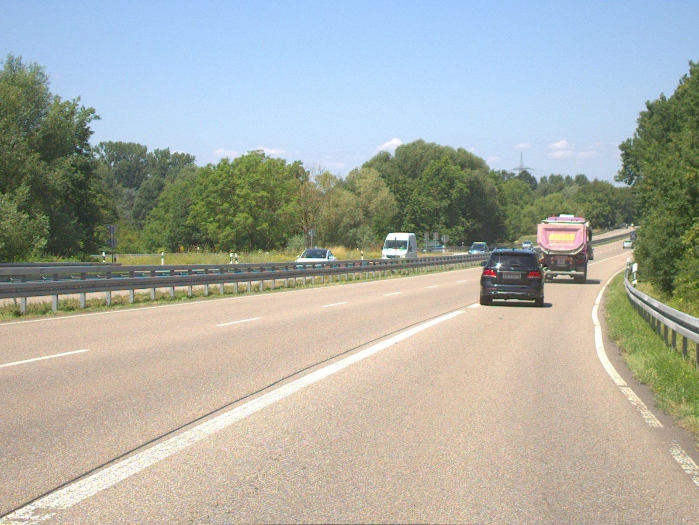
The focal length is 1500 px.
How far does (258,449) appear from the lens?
36.1 feet

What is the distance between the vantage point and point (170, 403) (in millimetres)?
14134

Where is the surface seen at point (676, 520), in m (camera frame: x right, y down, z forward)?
(1.87, 1.47, 8.59)

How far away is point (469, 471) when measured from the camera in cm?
1026

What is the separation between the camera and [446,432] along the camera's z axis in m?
12.5

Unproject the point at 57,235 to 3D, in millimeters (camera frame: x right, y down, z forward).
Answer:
(-15330, -1420, 78693)

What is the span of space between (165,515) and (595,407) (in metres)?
7.49

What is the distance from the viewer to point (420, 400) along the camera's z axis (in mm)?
14997

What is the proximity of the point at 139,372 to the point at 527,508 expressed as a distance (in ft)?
30.2

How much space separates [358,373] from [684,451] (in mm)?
7012

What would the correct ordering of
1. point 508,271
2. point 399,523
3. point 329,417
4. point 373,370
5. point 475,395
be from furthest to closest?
point 508,271
point 373,370
point 475,395
point 329,417
point 399,523

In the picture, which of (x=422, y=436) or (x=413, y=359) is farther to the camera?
(x=413, y=359)

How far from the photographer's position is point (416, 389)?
16249 mm

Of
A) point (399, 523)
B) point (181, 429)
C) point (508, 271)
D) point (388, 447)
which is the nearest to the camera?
point (399, 523)

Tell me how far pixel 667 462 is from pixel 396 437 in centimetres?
217

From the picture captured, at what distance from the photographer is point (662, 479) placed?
401 inches

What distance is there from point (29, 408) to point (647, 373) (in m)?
8.46

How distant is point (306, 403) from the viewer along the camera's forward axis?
14.3m

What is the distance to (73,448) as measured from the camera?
35.5 ft

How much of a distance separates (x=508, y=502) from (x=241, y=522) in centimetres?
187

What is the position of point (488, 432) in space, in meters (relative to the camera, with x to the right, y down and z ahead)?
(1.16, 1.41, 12.55)

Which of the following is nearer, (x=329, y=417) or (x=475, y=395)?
(x=329, y=417)

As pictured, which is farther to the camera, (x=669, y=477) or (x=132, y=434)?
(x=132, y=434)
